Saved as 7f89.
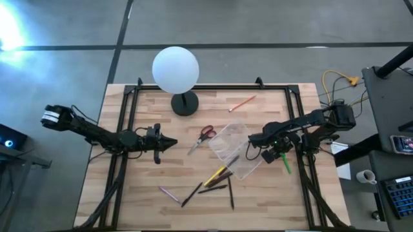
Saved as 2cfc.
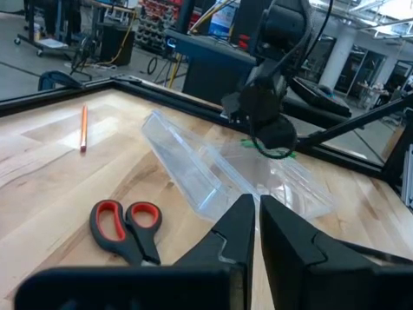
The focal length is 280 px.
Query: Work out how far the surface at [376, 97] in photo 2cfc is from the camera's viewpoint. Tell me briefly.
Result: Estimated at 3.63 m.
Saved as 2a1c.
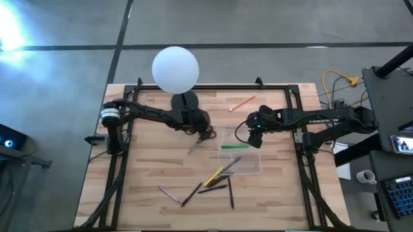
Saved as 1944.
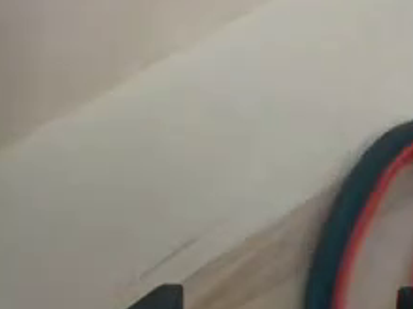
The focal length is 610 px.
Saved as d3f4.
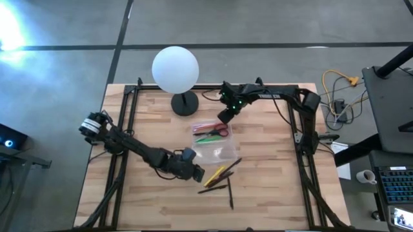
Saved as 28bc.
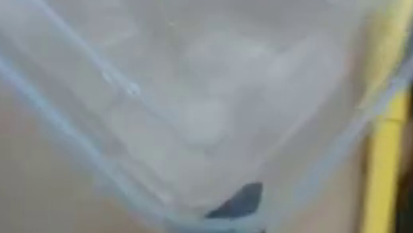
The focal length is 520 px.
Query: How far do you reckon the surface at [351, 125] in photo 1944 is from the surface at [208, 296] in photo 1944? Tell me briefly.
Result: Straight line: 0.05 m.
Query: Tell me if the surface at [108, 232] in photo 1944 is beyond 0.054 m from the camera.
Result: yes
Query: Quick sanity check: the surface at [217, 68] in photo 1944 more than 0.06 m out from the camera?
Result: yes
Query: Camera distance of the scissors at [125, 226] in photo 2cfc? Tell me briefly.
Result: Estimated at 0.30 m.
